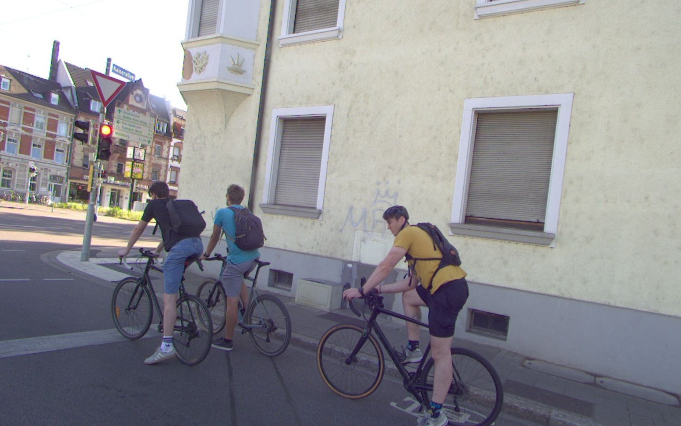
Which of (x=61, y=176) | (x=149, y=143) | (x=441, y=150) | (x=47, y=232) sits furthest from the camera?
(x=61, y=176)

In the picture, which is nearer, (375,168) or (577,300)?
(577,300)

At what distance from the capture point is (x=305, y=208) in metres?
8.41

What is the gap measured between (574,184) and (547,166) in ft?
1.59

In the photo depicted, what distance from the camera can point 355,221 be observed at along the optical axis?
777 cm

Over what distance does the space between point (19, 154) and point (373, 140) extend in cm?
5754

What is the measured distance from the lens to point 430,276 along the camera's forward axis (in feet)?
11.8

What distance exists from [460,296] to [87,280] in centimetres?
759

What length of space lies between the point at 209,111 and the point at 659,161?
843cm

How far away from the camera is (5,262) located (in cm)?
890

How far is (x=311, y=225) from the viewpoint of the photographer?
325 inches

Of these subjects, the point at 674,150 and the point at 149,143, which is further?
the point at 149,143

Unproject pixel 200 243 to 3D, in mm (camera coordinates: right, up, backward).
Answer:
(-1453, -311, -4513)

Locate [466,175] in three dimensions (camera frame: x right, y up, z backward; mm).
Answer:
(1980, 562, -6767)

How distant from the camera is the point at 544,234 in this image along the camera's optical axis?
598cm

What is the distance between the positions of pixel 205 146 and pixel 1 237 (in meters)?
7.63

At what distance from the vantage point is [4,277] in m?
7.46

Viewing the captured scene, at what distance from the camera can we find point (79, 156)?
5628cm

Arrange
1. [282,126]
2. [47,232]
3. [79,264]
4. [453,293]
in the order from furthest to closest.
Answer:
1. [47,232]
2. [79,264]
3. [282,126]
4. [453,293]

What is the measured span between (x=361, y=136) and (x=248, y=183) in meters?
2.84

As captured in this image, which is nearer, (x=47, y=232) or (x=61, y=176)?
(x=47, y=232)

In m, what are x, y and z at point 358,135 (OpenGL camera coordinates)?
(0.34, 1.34, -7.85)

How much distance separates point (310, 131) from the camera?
8.68 meters
